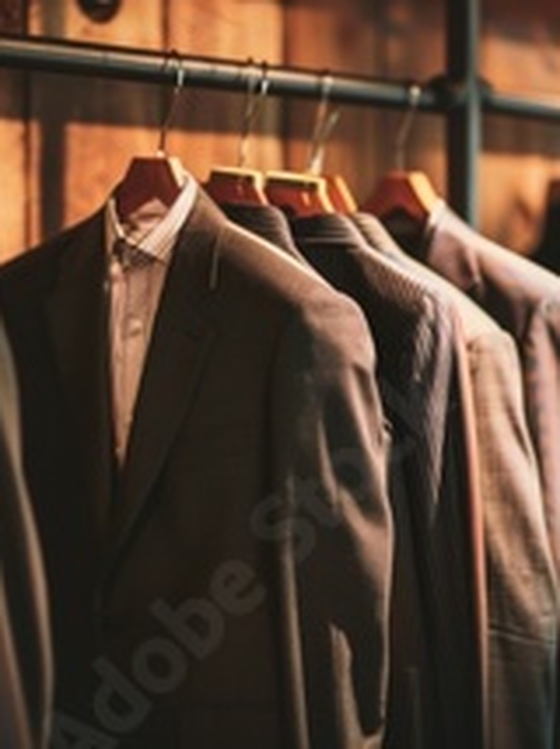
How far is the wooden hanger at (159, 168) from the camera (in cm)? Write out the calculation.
Edges: (186, 69), (119, 221)
True span ≈ 16.1 cm
Span in pixels = √((186 − 119)² + (221 − 69)²) = 166 px
Focal length ≈ 1690 px
Distance = focal length × true span / span in pixels = 1690 × 16.1 / 166 = 163.9 cm
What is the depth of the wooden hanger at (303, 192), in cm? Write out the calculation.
Edges: (266, 193), (328, 194)
True span ≈ 6.7 cm
Span in pixels = √((328 − 266)² + (194 − 193)²) = 62 px
Distance = focal length × true span / span in pixels = 1690 × 6.7 / 62 = 182.6 cm
